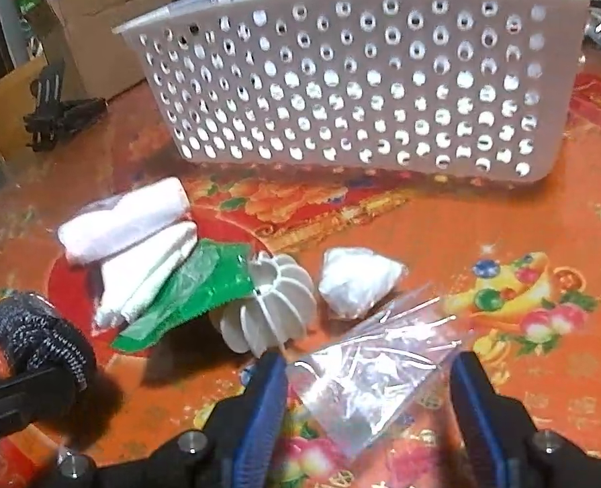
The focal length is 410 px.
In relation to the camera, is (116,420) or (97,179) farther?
(97,179)

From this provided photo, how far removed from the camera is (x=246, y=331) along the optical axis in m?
0.152

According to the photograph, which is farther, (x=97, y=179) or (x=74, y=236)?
(x=97, y=179)

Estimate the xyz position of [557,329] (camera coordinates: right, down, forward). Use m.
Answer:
(0.109, 0.037, 0.150)

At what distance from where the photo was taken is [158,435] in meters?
0.154

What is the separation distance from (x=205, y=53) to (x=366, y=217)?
0.137 metres

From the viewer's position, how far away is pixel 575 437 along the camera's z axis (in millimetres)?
114

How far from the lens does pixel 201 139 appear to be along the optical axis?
28.2 centimetres

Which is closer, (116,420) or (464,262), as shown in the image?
(116,420)

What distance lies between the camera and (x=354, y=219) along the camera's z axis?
9.19 inches

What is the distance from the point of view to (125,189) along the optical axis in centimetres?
32.5

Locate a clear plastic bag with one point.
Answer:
[373,384]

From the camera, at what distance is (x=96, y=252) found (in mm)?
208

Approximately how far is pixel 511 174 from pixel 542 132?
3.3 cm

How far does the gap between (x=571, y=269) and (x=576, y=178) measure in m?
0.089

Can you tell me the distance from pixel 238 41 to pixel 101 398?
7.74 inches

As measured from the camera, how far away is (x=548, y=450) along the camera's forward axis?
0.215 feet

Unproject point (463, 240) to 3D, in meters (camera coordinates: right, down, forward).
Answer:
(0.084, -0.002, 0.203)
